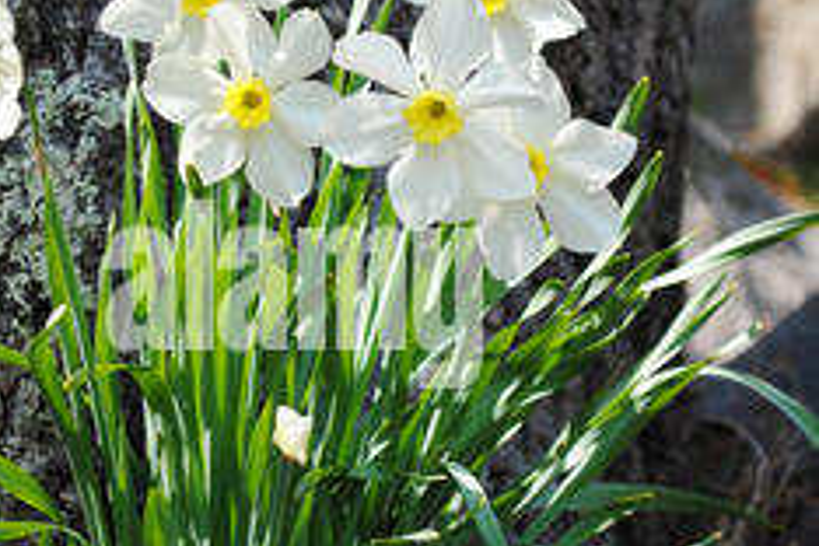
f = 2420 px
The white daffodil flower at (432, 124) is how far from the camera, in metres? Approximately 0.629 metres.
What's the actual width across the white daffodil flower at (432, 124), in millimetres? Approximately 54 millimetres.
